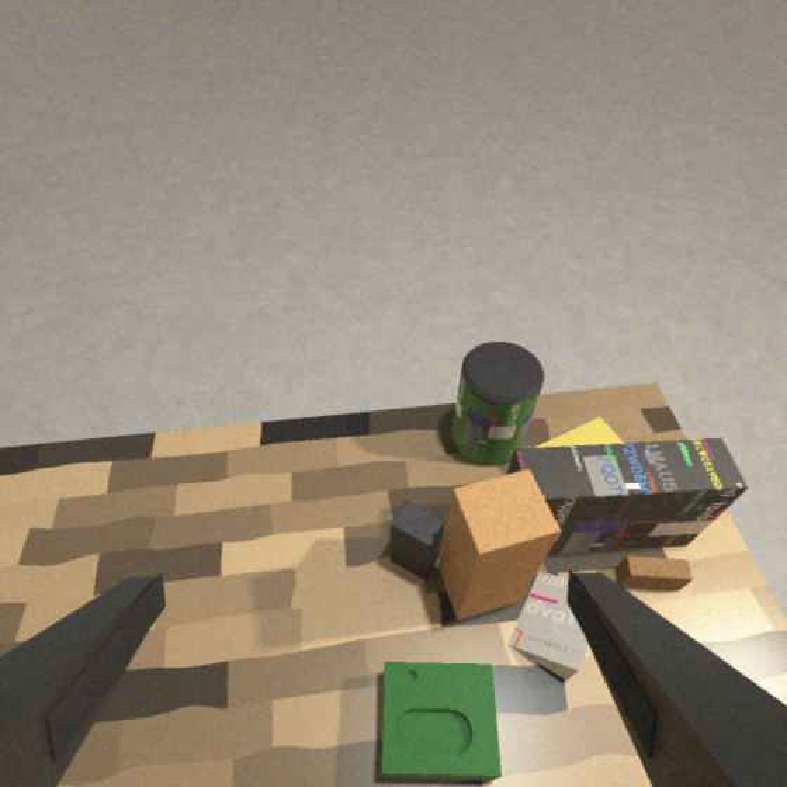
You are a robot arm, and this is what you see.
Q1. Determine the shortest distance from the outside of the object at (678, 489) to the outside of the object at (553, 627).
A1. 1.5 cm

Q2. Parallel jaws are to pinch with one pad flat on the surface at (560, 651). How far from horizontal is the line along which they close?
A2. 56 deg

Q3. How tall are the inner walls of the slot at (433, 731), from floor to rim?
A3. 0.6 cm

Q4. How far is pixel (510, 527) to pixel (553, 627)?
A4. 14.0 cm

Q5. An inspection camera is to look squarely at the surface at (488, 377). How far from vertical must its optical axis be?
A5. 0 deg

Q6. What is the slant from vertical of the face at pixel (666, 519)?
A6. 0 deg

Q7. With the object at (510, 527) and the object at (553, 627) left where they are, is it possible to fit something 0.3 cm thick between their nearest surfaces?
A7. Yep

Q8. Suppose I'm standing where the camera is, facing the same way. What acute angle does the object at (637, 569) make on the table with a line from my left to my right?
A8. 4 deg

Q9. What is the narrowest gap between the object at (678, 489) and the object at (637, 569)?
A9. 1.5 cm

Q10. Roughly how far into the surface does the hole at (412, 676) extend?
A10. 0.4 cm

